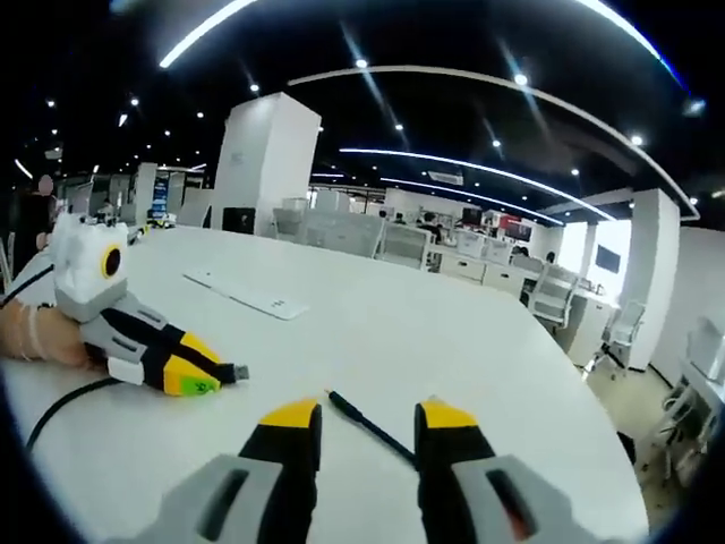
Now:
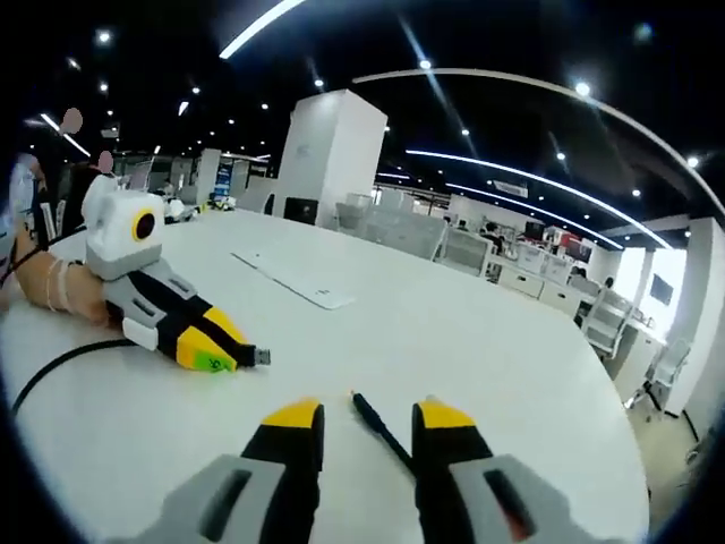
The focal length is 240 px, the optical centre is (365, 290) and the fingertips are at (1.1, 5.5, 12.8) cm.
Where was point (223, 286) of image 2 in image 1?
[183, 309]
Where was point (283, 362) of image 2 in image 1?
[260, 374]
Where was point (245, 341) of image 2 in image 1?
[222, 361]
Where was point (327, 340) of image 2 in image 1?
[293, 348]
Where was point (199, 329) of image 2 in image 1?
[181, 356]
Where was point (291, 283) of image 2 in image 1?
[247, 299]
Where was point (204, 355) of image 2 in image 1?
[190, 380]
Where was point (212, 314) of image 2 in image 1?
[187, 340]
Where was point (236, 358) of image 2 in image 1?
[218, 378]
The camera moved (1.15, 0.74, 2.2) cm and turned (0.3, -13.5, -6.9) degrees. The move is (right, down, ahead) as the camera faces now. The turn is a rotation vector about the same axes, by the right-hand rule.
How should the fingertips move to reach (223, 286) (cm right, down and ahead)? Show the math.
Match in image 1: (183, 309)
Lens distortion: too large to triangulate
Depth ≈ 28.9 cm
Right of the camera ≈ -19.5 cm
Down from the camera ≈ -0.5 cm
Offset = (right, down, depth) - fingertips = (-19.5, -0.5, 28.9) - (1.1, 5.5, 12.8) = (-20.6, -6.0, 16.1) cm
Between the fingers? no
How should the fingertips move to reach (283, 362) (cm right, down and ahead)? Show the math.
Match in image 1: (260, 374)
Lens distortion: too large to triangulate
Depth ≈ 18.3 cm
Right of the camera ≈ -6.7 cm
Down from the camera ≈ 5.9 cm
Offset = (right, down, depth) - fingertips = (-6.7, 5.9, 18.3) - (1.1, 5.5, 12.8) = (-7.8, 0.4, 5.5) cm
Between the fingers? no
